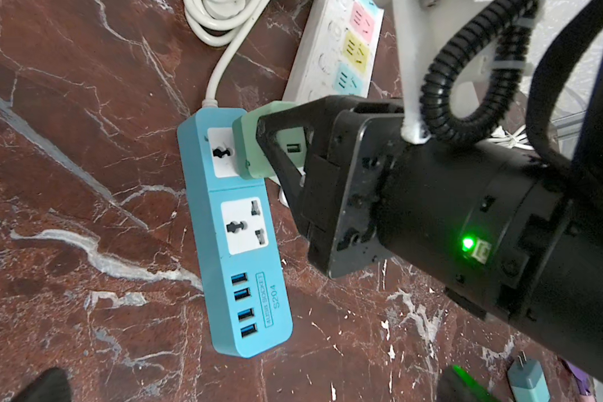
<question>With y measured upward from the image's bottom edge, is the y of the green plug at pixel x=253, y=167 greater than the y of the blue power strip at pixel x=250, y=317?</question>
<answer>yes</answer>
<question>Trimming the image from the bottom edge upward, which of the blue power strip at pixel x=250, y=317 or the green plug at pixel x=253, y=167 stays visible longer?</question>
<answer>the green plug</answer>
